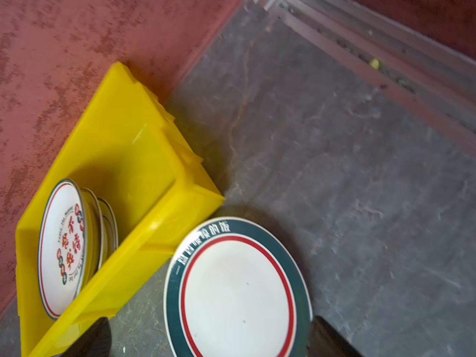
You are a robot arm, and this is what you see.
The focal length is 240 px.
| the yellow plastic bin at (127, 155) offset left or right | 147 mm to the left |
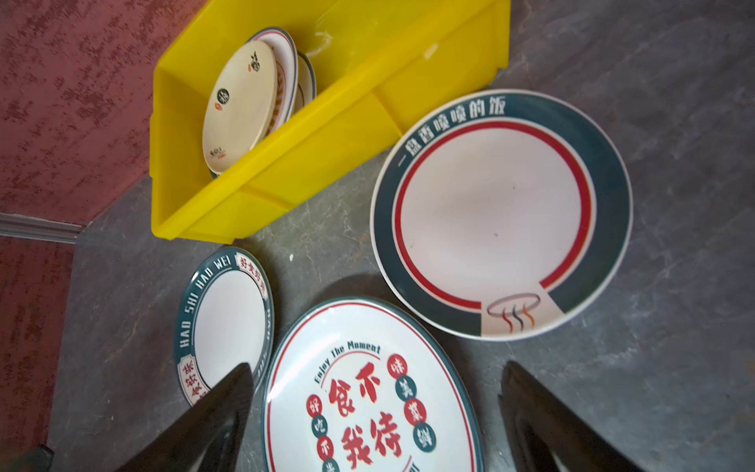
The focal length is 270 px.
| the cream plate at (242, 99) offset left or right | 167 mm to the left |
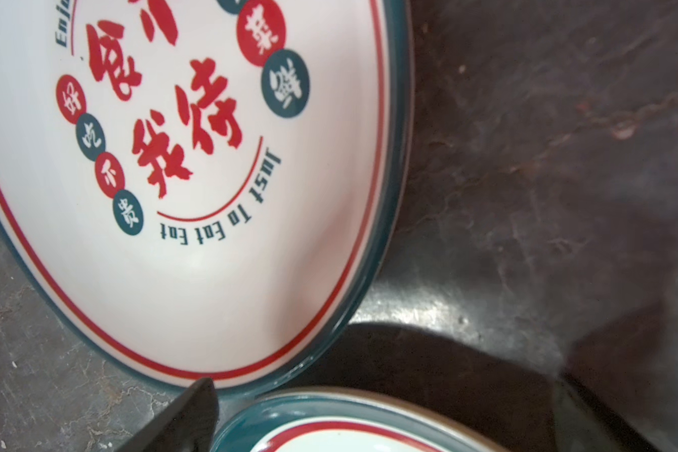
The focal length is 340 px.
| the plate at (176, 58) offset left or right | 69 mm to the left |
